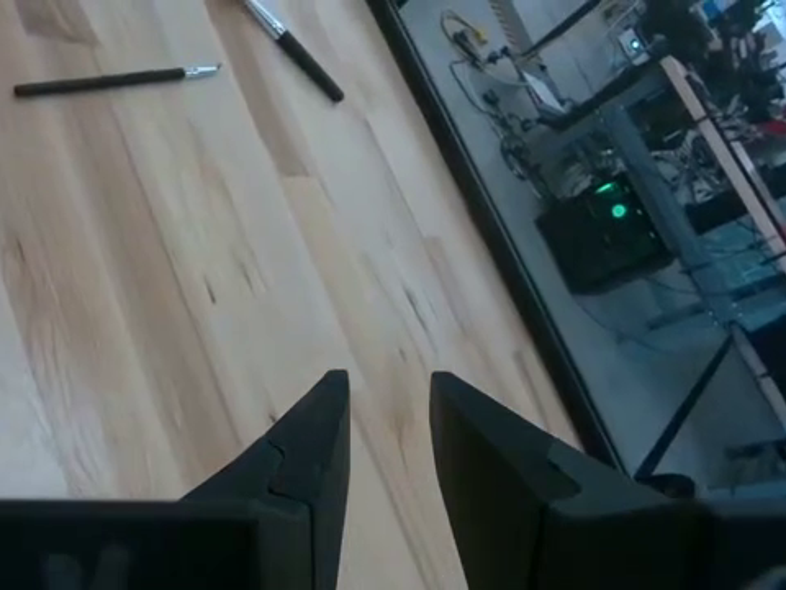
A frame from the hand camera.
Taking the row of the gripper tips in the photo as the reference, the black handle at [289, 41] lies above it.
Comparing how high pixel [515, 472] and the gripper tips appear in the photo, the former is lower.
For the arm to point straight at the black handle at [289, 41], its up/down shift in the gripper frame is 4 inches up.
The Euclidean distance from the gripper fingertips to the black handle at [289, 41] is 15 inches.
